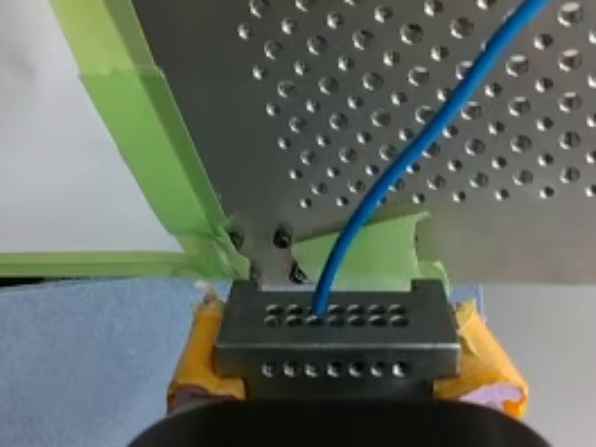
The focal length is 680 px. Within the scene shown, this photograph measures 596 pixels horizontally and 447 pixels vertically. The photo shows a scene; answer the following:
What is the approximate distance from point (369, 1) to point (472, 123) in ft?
0.240

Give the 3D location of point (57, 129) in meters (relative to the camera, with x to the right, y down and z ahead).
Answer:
(-0.127, -0.050, 0.368)

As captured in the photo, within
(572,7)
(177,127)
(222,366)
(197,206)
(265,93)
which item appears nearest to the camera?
(222,366)

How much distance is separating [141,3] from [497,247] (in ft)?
0.695

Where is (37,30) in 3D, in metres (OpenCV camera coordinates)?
(-0.121, -0.089, 0.323)

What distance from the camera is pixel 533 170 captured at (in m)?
0.315

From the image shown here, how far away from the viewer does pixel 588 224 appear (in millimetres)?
330

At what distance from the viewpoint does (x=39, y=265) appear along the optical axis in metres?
0.473

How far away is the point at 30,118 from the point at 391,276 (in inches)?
8.36

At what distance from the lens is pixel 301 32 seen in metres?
0.291

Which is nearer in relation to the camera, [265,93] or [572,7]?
[572,7]

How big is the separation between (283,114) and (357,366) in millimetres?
228

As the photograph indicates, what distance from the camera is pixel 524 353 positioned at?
0.431 metres

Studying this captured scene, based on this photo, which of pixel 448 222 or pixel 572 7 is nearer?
pixel 572 7

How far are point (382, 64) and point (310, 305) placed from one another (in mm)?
196

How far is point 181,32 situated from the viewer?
1.003ft

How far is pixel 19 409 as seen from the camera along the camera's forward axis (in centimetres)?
54.0

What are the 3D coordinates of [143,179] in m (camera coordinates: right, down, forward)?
(-0.086, -0.024, 0.381)

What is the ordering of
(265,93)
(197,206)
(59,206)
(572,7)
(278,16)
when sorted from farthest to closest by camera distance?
(59,206), (197,206), (265,93), (278,16), (572,7)

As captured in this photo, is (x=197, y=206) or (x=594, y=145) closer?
(x=594, y=145)

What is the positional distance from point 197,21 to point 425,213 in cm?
14.7

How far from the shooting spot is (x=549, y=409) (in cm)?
46.8

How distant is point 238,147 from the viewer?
34.7 centimetres
